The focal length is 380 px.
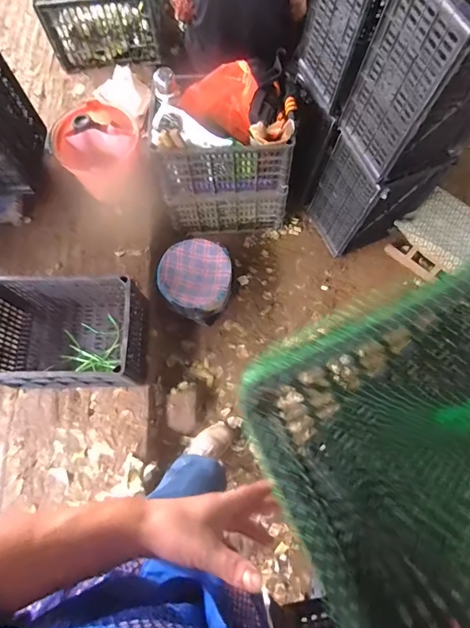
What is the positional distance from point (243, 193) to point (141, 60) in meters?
0.891

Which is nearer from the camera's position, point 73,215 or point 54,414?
point 54,414

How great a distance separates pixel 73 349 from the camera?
1.204 m

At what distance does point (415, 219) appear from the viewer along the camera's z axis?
1351 mm

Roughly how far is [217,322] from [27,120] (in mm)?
987

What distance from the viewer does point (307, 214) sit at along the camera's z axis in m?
1.517

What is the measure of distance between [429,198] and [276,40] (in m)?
0.805

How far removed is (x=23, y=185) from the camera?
1.322 m

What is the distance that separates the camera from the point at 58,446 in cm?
115.9

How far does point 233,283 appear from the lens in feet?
4.657

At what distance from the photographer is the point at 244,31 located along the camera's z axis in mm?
1297

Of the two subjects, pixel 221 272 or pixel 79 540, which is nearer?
pixel 79 540

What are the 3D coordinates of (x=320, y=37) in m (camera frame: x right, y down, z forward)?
(0.241, -0.776, 1.061)

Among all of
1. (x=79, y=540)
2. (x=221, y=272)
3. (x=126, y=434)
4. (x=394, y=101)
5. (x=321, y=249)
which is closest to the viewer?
(x=79, y=540)

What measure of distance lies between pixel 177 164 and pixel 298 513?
3.596 ft

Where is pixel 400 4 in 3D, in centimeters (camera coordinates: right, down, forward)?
(34.8, -65.1, 79.5)

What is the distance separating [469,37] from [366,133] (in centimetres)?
35.9

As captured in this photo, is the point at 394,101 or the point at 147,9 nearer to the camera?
the point at 394,101

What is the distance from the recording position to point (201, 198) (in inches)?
51.46

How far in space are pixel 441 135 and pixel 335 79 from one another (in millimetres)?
330

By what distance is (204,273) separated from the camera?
1.310 metres

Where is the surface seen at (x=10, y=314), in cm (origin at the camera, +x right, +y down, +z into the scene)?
(-70.6, 0.3, 118.9)

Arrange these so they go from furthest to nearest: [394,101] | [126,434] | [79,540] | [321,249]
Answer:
[321,249]
[126,434]
[394,101]
[79,540]
